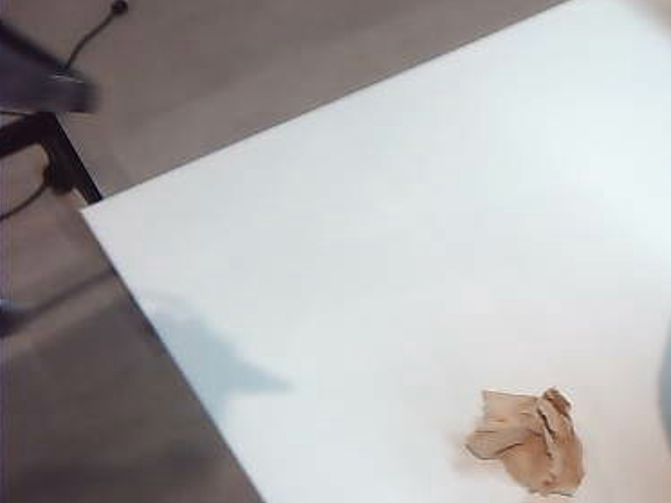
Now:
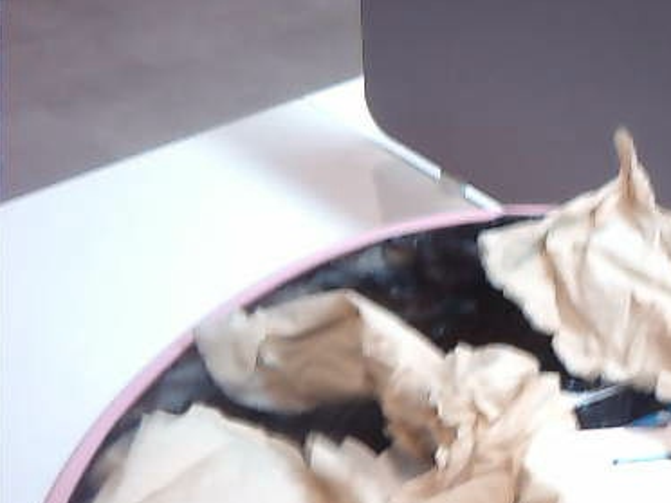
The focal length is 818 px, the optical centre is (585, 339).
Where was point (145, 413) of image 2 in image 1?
out of view
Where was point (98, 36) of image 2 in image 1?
out of view
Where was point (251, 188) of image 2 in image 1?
[648, 28]
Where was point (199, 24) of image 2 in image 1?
out of view
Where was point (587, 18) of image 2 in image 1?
out of view
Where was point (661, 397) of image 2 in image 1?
out of view
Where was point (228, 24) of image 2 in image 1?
out of view
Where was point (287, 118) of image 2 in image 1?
out of view
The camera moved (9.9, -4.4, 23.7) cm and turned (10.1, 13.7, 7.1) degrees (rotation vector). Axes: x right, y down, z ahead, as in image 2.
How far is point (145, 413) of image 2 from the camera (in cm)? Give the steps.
Match in image 1: out of view, so can't triangulate
Depth ~ 19.8 cm
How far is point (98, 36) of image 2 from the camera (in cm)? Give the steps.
Match in image 1: out of view, so can't triangulate
Depth ~ 233.2 cm
